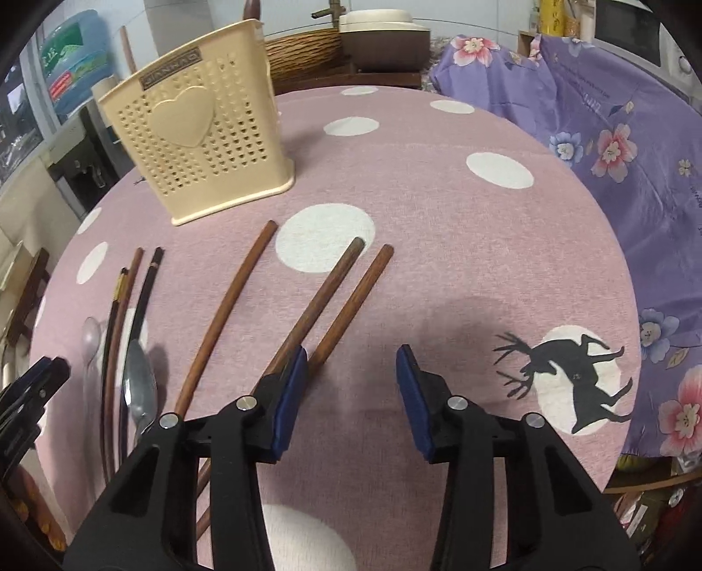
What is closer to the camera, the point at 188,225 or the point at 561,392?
the point at 561,392

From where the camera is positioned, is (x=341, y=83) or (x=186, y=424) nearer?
(x=186, y=424)

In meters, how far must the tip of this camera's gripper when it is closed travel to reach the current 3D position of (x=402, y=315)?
0.036

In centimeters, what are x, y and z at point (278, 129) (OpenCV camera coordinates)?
(-6.0, -12.6, 19.0)

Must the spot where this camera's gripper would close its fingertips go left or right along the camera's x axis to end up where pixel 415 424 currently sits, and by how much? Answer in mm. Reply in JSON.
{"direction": "right", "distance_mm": 20}

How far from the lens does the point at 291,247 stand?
185 mm

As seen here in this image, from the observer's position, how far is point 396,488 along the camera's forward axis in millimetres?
93

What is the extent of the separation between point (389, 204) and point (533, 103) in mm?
682

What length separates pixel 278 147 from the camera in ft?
0.650

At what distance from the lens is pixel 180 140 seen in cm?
16.0

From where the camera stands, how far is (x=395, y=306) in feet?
0.487

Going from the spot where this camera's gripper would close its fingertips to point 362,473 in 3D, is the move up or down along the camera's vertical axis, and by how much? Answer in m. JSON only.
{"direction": "down", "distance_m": 0.049}

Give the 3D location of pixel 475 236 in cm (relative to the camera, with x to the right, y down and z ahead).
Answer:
(8.6, -3.2, 17.2)

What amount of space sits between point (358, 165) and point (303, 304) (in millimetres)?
153

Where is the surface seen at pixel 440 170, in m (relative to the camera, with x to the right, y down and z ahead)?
(0.081, -0.104, 0.224)

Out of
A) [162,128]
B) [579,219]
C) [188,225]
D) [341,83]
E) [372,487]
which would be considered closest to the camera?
[372,487]

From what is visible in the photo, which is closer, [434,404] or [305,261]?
[434,404]

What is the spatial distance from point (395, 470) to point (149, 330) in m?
0.185

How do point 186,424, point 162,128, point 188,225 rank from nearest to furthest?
point 186,424 < point 162,128 < point 188,225

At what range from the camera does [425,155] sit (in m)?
0.242

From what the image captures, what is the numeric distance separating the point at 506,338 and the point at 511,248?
70 millimetres

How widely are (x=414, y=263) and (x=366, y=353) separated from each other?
65 millimetres

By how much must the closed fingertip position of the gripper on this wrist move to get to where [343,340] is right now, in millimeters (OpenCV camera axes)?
(-5, -7, 11)

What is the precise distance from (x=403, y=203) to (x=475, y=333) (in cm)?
11.4

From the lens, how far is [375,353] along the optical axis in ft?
0.439

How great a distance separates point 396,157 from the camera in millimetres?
244

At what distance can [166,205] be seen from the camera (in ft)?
0.683
